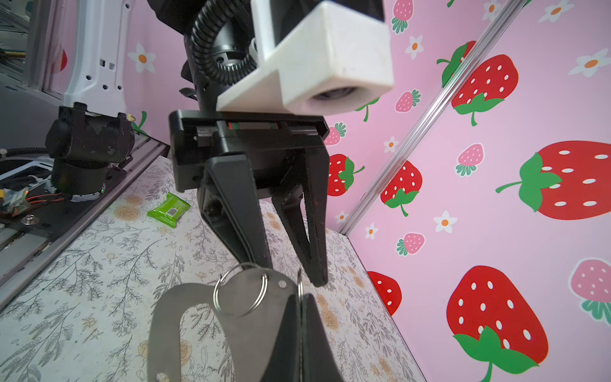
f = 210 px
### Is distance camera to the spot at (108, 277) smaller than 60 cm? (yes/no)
yes

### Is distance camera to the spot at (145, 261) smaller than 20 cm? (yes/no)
no

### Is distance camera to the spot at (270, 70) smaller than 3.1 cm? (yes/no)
no

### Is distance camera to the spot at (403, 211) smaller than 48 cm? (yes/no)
no

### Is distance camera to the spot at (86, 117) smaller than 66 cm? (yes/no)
yes

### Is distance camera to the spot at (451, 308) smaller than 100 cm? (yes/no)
yes

